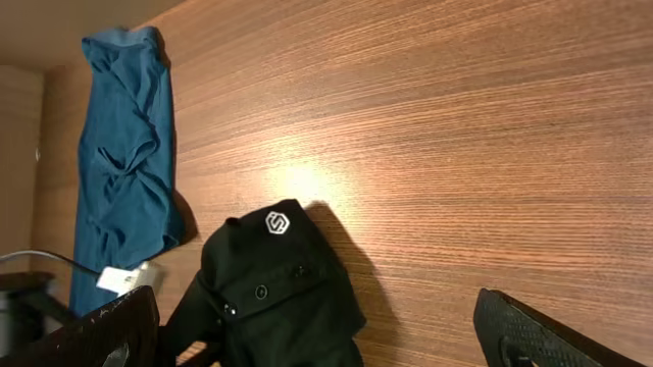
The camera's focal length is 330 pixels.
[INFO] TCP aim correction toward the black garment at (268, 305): 0.040 meters left, then 0.110 meters down
